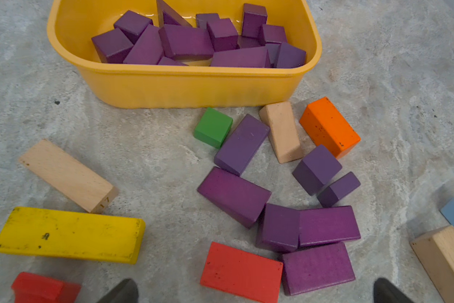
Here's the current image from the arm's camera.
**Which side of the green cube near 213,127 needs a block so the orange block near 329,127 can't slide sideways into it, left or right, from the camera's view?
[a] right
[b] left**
a

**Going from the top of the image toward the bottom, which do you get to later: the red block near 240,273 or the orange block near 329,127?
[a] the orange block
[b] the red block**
b

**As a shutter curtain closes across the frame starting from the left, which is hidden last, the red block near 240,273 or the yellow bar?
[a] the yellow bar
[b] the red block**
b

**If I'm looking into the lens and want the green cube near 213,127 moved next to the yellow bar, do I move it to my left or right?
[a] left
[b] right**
b

